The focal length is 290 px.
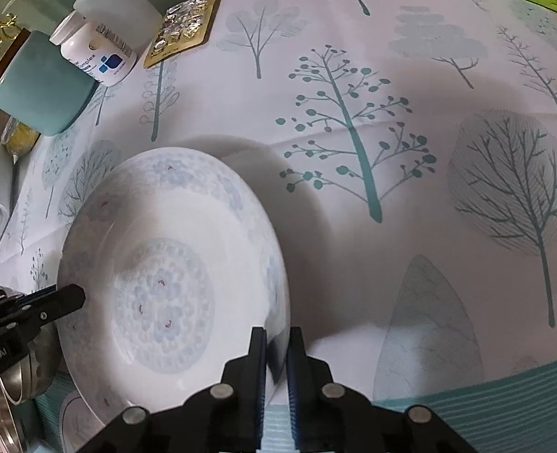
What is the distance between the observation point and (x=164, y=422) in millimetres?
60

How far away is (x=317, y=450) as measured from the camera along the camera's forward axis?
58mm

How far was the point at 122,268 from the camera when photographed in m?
0.176

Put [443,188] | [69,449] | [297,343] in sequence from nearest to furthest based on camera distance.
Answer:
[297,343], [443,188], [69,449]

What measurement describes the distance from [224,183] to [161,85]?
148mm

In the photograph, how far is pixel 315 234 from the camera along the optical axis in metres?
0.142

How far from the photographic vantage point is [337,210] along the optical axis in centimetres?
14.2

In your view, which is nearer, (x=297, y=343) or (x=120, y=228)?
(x=297, y=343)

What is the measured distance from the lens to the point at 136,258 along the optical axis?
0.568 feet

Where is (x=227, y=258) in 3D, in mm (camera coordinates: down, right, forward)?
(17, -28, 151)

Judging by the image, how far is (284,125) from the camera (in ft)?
0.535

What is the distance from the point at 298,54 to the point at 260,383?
199mm

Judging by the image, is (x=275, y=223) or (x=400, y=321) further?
(x=275, y=223)

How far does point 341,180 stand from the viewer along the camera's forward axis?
14.4 centimetres

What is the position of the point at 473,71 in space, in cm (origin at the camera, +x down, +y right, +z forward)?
(-10.8, 12.8, 13.4)

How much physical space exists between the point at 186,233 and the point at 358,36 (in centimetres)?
18.0

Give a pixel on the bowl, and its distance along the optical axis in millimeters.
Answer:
(171, 285), 160 millimeters

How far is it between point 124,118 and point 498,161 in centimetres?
28.6
